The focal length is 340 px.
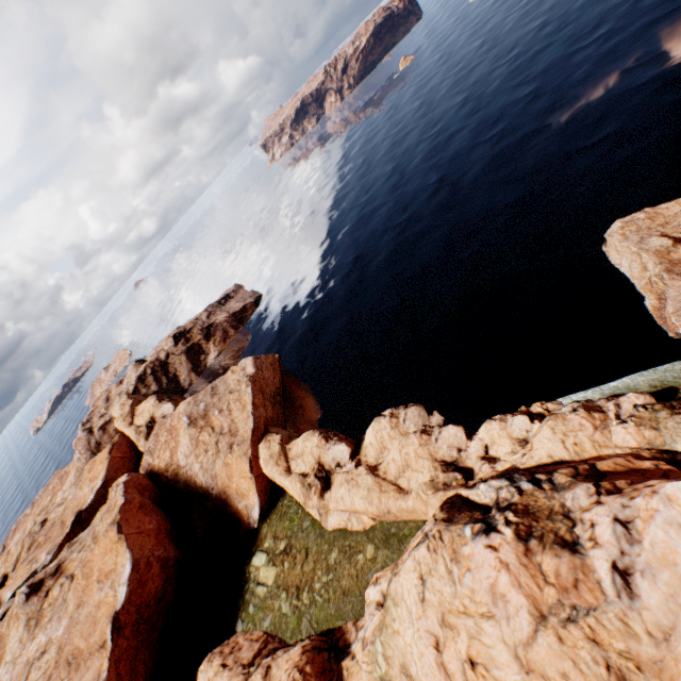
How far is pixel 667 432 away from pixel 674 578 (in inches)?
343

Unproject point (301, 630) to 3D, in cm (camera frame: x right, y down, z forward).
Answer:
(-293, 2187, 2569)

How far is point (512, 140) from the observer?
5209cm

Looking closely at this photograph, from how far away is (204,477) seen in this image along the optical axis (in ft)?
148

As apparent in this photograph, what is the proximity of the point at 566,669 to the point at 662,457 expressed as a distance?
38.9 ft

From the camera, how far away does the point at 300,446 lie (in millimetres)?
37469

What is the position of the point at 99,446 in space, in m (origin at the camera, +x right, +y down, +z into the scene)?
(-53.88, 23.67, 76.12)

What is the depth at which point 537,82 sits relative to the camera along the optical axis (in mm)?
57094

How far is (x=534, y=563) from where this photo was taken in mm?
15062

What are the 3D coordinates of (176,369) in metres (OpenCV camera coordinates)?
(-37.99, 6.76, 78.69)

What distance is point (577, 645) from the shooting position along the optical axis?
13.8 metres

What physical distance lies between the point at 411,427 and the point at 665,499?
20259mm

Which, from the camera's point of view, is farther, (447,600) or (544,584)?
(447,600)

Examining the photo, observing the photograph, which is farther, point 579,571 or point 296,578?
point 296,578

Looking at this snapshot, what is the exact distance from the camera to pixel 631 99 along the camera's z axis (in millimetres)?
40844

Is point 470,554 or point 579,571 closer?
point 579,571

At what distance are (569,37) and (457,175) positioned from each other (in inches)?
1254

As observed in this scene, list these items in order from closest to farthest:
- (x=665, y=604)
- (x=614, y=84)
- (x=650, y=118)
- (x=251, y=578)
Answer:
1. (x=665, y=604)
2. (x=251, y=578)
3. (x=650, y=118)
4. (x=614, y=84)

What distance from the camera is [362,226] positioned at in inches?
2726

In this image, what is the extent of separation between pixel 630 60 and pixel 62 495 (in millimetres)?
125438

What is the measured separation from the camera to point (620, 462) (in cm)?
1869

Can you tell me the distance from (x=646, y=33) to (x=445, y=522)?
225ft

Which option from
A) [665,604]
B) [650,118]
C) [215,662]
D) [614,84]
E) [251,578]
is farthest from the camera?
[614,84]
